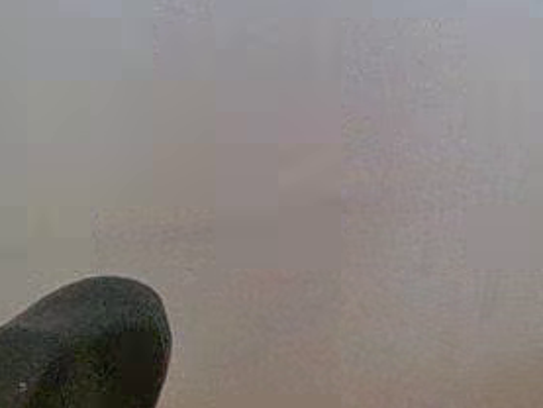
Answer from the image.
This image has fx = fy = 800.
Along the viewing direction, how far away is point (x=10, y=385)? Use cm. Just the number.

7.2

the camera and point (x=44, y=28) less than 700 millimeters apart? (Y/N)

Y

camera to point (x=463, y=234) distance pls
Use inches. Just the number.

15.2

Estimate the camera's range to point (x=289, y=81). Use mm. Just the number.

340

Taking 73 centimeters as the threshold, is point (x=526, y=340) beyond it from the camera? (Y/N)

N

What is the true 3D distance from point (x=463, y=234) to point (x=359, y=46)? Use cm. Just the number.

11.0

